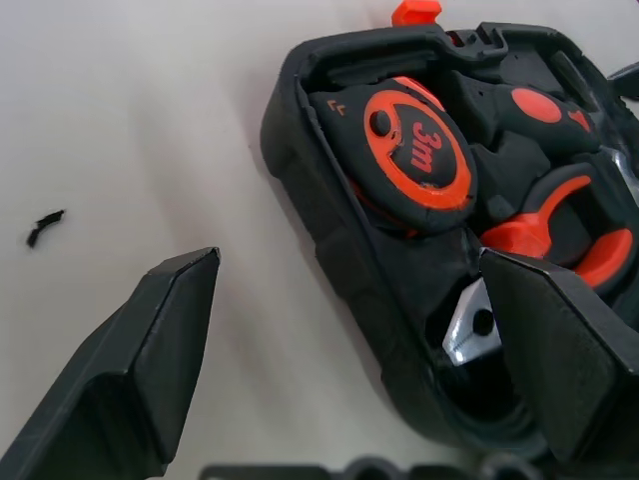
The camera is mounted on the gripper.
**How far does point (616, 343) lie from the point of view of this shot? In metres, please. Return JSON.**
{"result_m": 0.059}

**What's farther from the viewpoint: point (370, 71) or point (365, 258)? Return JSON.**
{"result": "point (370, 71)"}

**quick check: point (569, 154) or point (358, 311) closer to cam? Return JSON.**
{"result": "point (358, 311)"}

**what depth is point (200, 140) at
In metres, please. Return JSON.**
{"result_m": 0.124}

